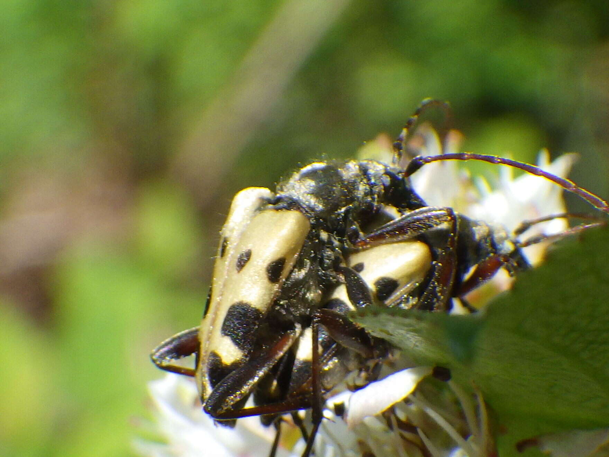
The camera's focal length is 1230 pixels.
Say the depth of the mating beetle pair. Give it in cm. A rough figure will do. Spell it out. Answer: Four centimetres
